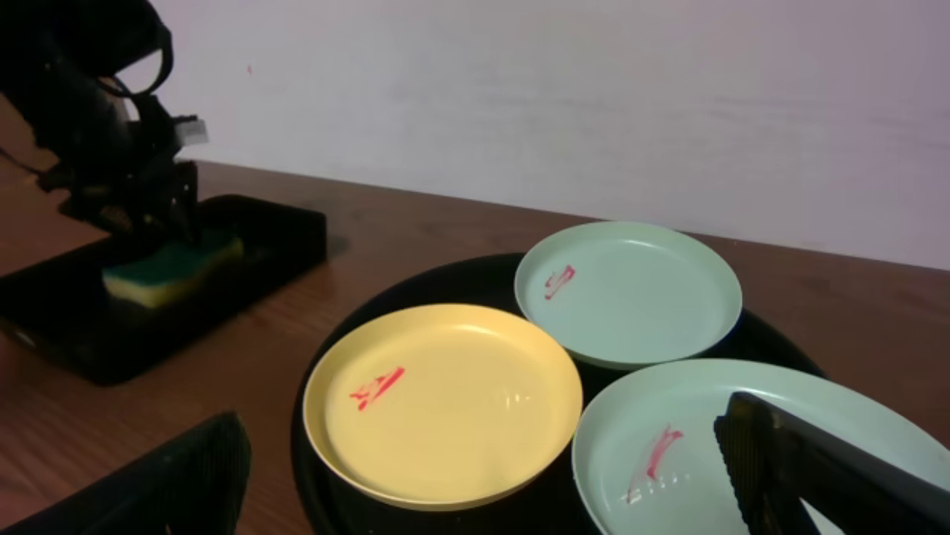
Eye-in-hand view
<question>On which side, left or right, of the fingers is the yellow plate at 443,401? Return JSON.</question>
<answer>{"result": "left"}</answer>
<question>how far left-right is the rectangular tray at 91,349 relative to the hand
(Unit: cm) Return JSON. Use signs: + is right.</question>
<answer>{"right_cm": -28.0}</answer>
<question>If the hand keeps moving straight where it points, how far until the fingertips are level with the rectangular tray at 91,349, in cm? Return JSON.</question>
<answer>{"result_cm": 21.9}</answer>
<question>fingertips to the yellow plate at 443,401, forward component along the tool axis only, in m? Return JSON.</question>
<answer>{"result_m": 0.194}</answer>
